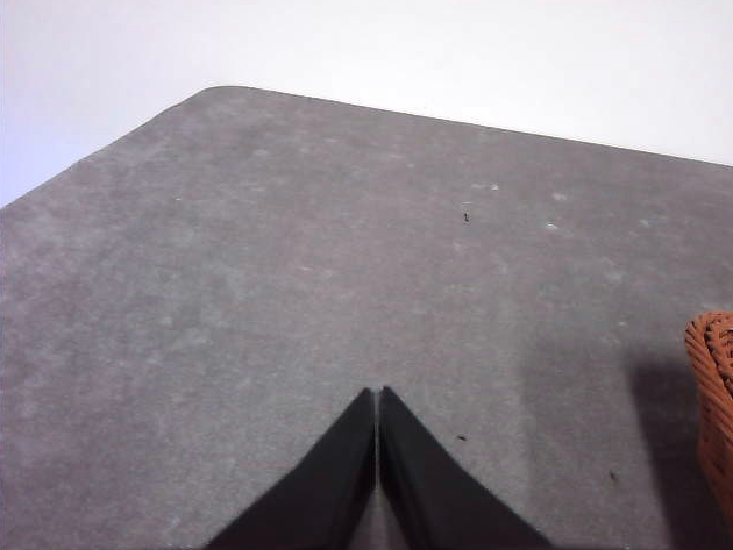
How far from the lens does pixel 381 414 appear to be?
113 mm

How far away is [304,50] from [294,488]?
70.3 cm

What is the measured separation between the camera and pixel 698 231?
19.99 inches

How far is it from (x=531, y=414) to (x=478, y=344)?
0.193ft

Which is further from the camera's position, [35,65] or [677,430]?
[35,65]

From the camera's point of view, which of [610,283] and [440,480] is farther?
[610,283]

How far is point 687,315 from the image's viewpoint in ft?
1.260

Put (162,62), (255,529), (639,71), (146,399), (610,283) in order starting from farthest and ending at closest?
(162,62) → (639,71) → (610,283) → (146,399) → (255,529)

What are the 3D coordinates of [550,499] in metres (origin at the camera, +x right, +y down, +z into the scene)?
(0.086, 0.104, 0.244)

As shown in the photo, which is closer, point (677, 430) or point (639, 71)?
point (677, 430)

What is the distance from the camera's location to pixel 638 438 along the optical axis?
0.921 feet

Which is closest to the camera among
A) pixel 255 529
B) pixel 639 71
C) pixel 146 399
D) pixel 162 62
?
pixel 255 529

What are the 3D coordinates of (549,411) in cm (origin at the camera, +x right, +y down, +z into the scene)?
(10.2, 7.6, 29.1)

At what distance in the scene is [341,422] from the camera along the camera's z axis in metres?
0.108

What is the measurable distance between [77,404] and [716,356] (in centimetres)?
30.2

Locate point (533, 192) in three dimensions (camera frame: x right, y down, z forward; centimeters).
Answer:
(17.3, -8.6, 54.3)

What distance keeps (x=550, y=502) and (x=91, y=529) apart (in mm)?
196

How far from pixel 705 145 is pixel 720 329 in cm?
54.3

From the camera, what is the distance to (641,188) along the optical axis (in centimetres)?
58.7

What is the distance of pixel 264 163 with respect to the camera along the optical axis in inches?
20.95

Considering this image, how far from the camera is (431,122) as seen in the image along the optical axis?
0.707 metres

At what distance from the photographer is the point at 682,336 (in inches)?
14.25

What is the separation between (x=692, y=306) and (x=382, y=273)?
238 mm
